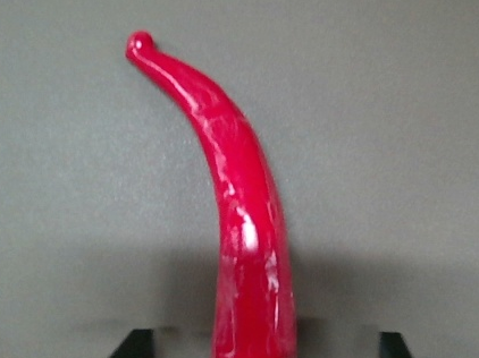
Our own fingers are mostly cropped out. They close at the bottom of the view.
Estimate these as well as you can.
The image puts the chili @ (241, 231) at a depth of 5.8 inches.
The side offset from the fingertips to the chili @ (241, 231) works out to 0.3 inches to the left.
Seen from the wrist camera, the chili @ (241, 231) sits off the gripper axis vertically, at 1.8 inches up.
